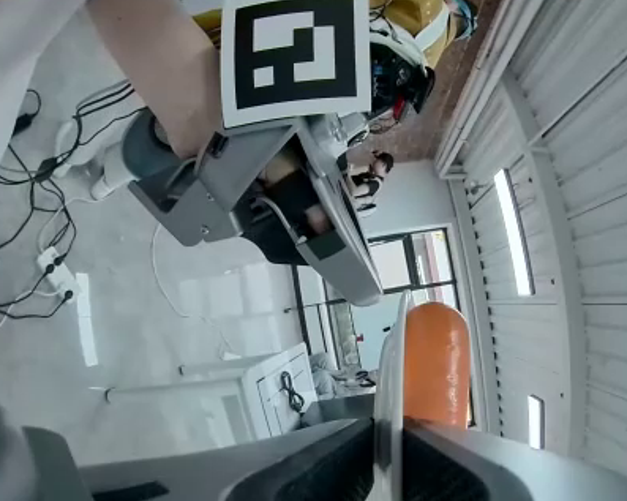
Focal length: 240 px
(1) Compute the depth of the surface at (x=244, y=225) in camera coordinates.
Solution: roughly 174 millimeters
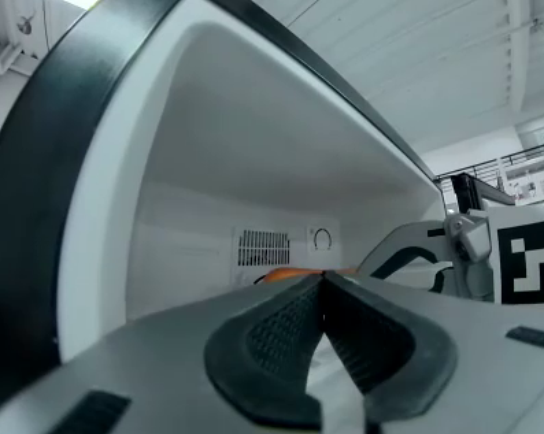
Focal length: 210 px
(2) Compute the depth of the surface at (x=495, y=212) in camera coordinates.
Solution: roughly 87 millimeters
